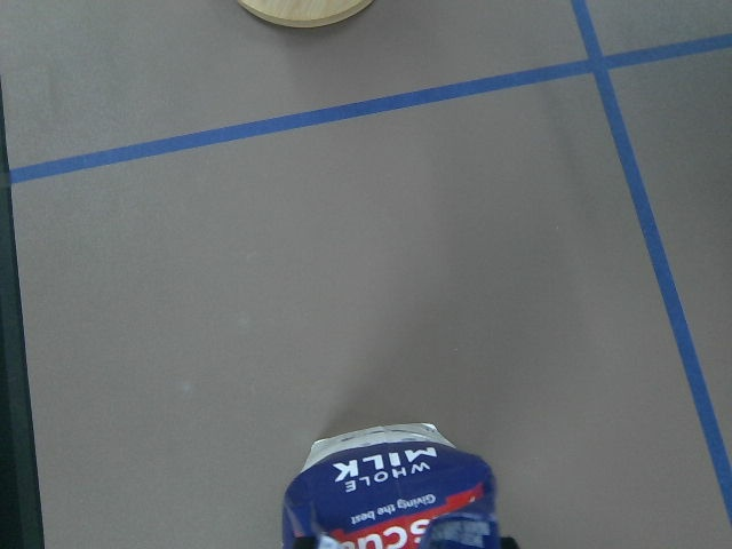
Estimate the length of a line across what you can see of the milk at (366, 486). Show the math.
Actual span ≈ 7.5 cm
Endpoints: (288, 486), (495, 486)
Span in pixels = 495 − 288 = 207 px
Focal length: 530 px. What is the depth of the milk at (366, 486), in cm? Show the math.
Distance = focal length × actual span ÷ span in pixels = 530 × 7.5 ÷ 207 = 19.2 cm
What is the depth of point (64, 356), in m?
0.320
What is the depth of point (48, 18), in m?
0.361
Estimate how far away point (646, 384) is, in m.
0.322
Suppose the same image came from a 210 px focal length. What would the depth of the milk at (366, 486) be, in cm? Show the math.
Distance = focal length × actual span ÷ span in pixels = 210 × 7.5 ÷ 207 = 7.6 cm
